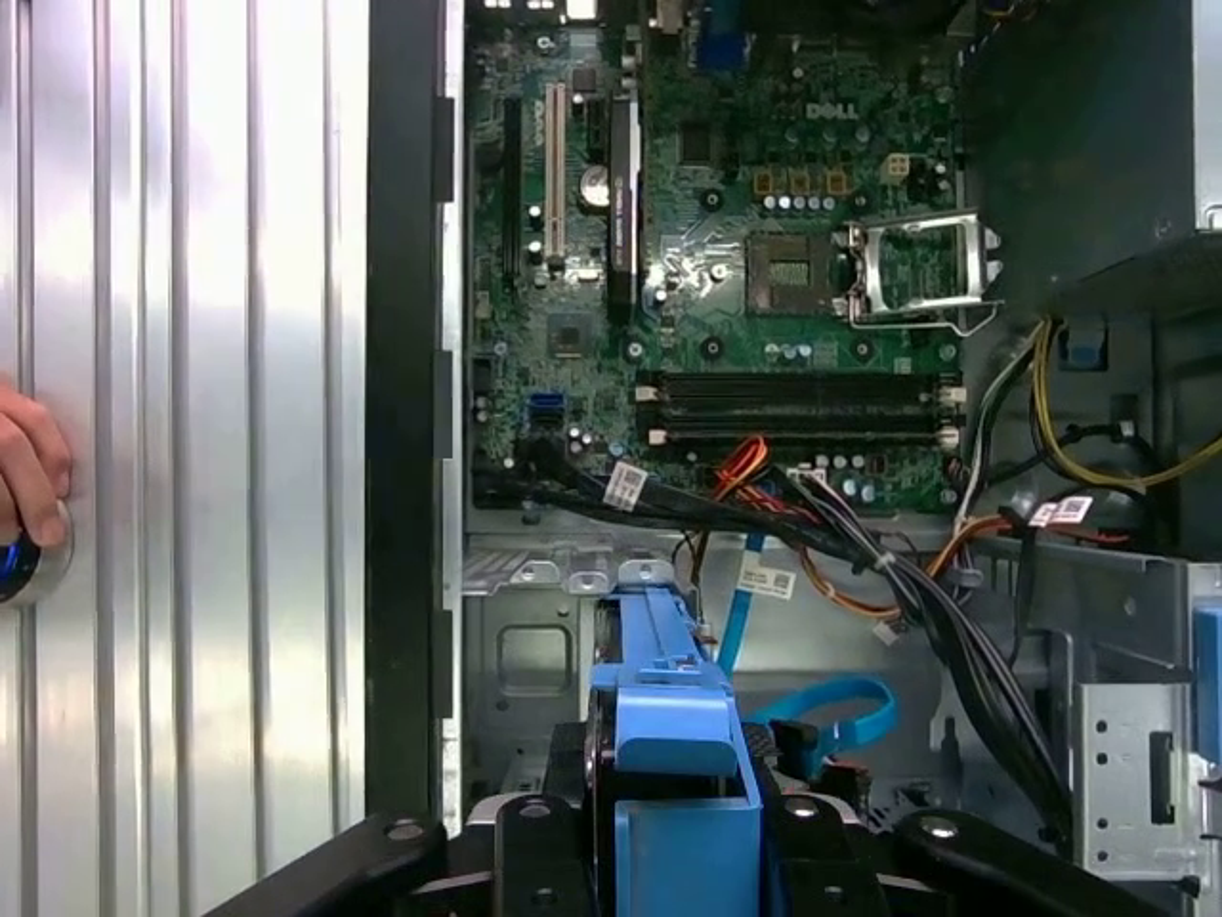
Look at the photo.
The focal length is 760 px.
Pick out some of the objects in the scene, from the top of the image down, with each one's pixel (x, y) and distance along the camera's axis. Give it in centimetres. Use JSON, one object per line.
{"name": "green computer motherboard", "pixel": [655, 264], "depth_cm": 37.7}
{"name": "yellow cable", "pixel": [1041, 363], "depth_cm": 35.9}
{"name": "black cable bundle", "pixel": [991, 696], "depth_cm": 27.3}

